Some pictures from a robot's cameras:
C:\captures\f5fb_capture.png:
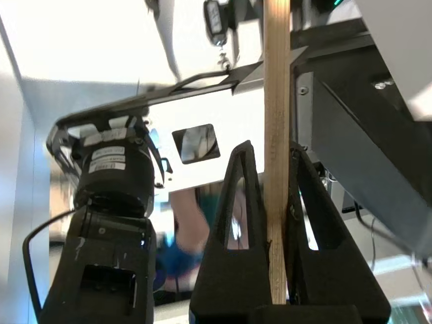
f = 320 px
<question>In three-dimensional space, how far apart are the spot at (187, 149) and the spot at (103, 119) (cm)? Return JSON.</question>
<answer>{"answer_cm": 10.7}</answer>
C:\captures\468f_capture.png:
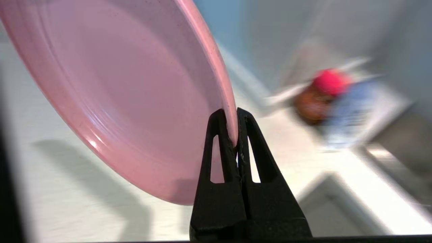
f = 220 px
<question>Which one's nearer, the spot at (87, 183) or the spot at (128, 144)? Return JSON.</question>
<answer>{"answer": "spot at (128, 144)"}</answer>
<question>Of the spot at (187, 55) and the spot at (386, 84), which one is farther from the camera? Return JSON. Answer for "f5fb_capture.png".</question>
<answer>{"answer": "spot at (187, 55)"}</answer>
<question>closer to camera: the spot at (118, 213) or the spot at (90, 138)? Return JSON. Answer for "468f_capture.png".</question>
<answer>{"answer": "spot at (90, 138)"}</answer>
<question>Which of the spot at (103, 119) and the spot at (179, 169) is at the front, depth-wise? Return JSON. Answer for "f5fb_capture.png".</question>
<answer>{"answer": "spot at (103, 119)"}</answer>
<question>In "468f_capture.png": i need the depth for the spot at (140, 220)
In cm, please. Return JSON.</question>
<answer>{"answer_cm": 30.2}</answer>
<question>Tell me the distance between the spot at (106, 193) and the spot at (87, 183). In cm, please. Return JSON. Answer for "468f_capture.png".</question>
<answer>{"answer_cm": 3.5}</answer>
